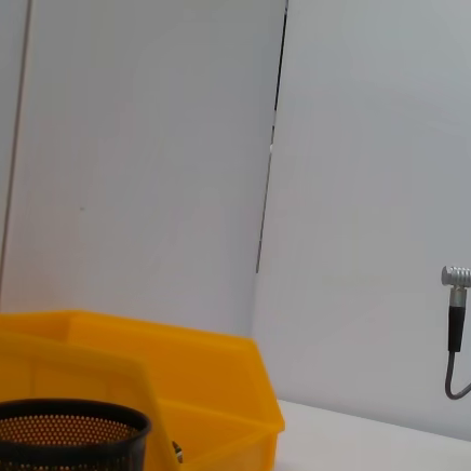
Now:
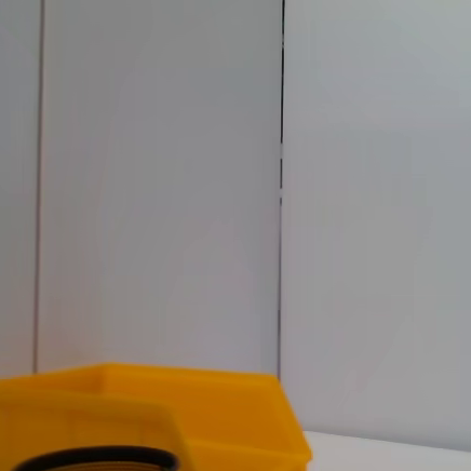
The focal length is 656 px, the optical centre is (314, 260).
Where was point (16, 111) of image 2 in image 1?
[0, 28]
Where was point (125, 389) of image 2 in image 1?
[93, 339]
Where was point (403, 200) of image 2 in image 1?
[398, 172]
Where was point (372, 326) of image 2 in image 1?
[352, 299]
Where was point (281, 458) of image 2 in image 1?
[252, 426]
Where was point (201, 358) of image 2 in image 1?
[174, 314]
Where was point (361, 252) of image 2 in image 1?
[349, 222]
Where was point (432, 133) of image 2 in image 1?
[436, 105]
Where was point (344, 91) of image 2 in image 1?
[348, 51]
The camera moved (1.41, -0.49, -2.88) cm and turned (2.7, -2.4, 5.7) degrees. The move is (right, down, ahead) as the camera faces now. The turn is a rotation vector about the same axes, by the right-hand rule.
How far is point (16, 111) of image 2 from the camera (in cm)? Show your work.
In image 1: (0, 28)
Lens distortion: small
Corrected for the turn = (0, 28) rotated by (-2.7, 2.4, -5.7) degrees = (18, 96)
Shift in y = 96 − 111 = -15 px
Pixels from centre = 96 − 260 = -164 px
Depth = (focal length × move down − pixels from centre × move ahead) / shift = (656 × (-0.49) − (-164) × (-2.88)) / (-15) = (-321.44 − 472.32) / (-15) = -793.76 / (-15) = 52.9 cm
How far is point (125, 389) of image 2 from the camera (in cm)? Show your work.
In image 1: (93, 339)
Lens distortion: small
Corrected for the turn = (93, 339) rotated by (-2.7, 2.4, -5.7) degrees = (132, 389)
Shift in x = 132 − 125 = 7 px, too small to triangulate
Depth ≈ 59.0 cm
